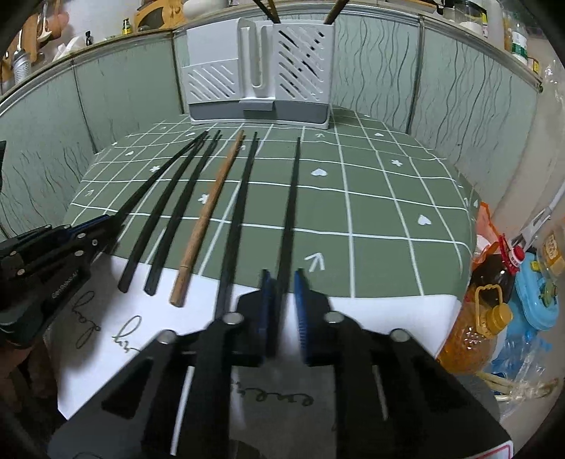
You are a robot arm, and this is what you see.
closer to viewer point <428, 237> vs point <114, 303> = Point <114, 303>
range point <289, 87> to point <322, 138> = 3.6 in
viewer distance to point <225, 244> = 5.9 in
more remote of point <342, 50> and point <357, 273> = Point <342, 50>
